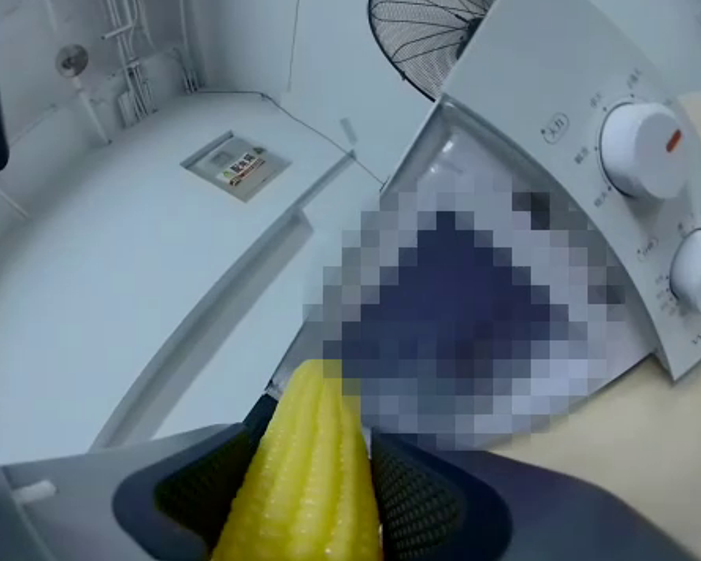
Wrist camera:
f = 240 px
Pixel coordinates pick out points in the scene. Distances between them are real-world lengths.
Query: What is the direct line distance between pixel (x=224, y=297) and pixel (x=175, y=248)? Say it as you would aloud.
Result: thirty-four centimetres
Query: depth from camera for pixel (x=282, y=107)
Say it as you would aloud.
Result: one hundred sixty centimetres
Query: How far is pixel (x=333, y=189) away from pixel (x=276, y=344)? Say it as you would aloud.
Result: ninety-five centimetres
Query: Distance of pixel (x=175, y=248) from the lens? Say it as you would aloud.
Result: ninety-six centimetres
